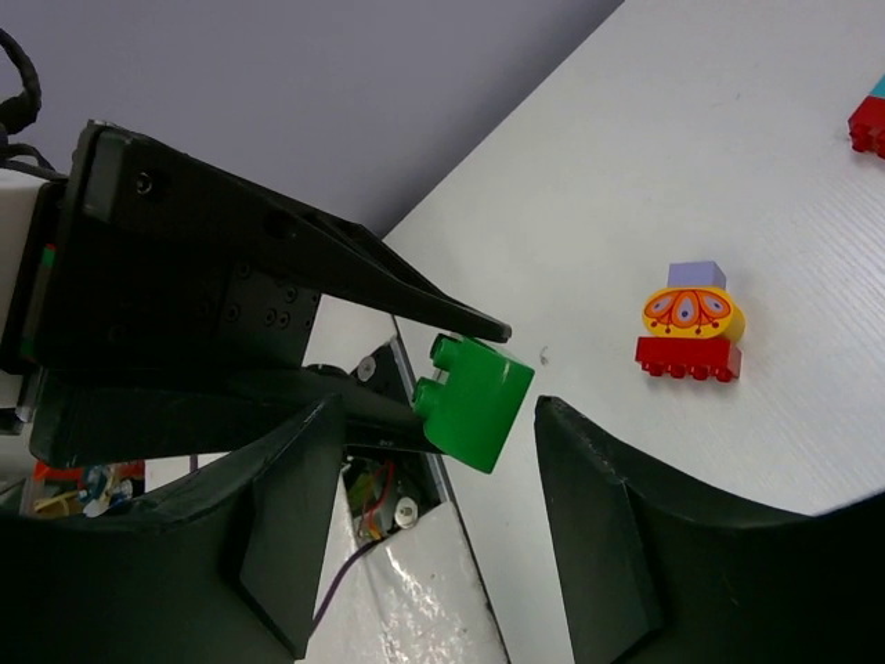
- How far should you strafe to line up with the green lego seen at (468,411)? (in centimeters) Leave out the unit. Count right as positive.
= +0.8
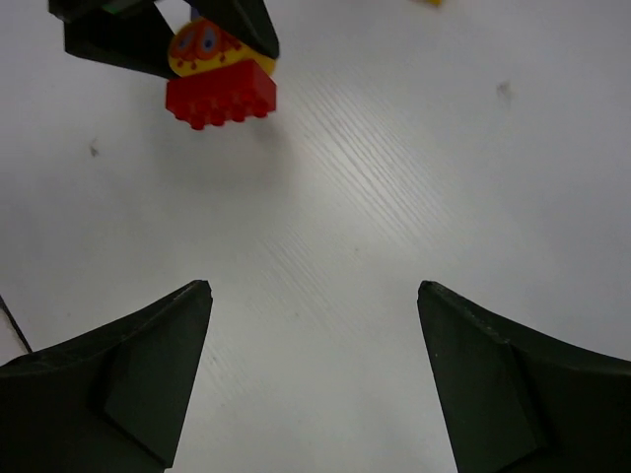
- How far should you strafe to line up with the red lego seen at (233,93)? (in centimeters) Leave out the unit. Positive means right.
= -4.8
